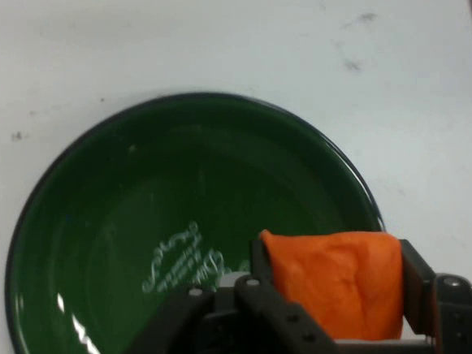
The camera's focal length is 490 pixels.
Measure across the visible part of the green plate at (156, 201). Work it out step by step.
Real size ≈ 21.3 cm
Opposite edges: (5, 295), (322, 134)
Apparent size = √((322 - 5)² + (295 - 134)²) = 356 px
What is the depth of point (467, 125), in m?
0.344
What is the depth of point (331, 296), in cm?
15.2
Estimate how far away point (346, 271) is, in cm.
15.6
